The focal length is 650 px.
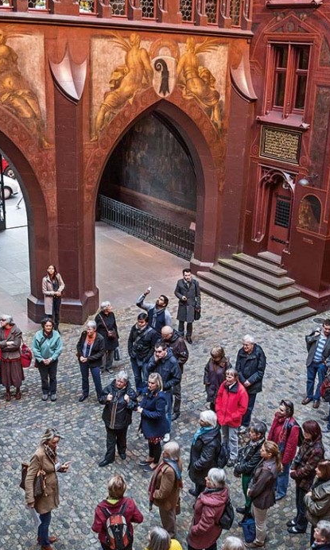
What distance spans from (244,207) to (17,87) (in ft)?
22.4

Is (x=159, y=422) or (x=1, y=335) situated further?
(x=1, y=335)

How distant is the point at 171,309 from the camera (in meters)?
15.2

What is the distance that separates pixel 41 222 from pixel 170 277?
15.0 feet

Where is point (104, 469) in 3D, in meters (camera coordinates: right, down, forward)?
(-0.88, 2.83, 9.45)

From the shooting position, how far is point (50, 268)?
13.1 m

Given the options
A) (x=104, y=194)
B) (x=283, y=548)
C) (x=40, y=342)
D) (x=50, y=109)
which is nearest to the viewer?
(x=283, y=548)

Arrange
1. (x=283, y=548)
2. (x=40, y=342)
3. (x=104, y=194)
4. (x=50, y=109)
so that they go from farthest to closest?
1. (x=104, y=194)
2. (x=50, y=109)
3. (x=40, y=342)
4. (x=283, y=548)

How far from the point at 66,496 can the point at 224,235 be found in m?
9.80

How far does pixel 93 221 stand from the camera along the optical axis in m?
14.7

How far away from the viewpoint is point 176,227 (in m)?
19.4

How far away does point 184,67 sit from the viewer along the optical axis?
49.7 ft

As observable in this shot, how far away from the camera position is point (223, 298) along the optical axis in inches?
634

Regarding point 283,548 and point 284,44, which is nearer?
point 283,548

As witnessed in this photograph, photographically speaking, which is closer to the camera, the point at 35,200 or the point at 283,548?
the point at 283,548

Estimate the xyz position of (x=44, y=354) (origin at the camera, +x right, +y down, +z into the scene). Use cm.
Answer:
(-196, 131, 1074)

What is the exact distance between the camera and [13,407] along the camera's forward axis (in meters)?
11.0

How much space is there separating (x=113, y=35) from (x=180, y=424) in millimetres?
8139

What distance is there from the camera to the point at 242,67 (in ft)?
53.2

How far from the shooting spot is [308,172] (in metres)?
15.2

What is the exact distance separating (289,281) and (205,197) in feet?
10.6

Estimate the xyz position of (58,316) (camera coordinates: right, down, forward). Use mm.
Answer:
(-2243, 884, 13845)

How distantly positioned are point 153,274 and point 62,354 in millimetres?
5139
